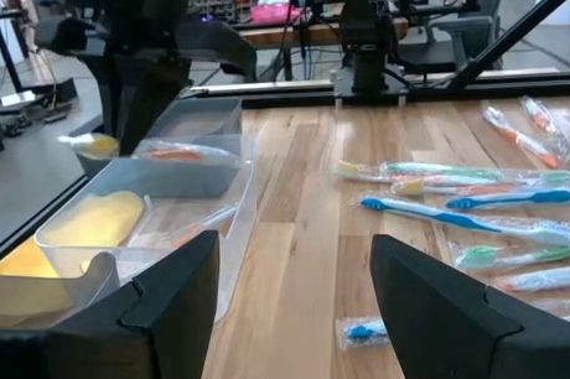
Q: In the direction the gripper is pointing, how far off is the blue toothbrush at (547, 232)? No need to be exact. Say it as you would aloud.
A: Two hundred two millimetres
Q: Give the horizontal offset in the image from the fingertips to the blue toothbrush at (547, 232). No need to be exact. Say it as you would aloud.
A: Right two hundred twenty-five millimetres
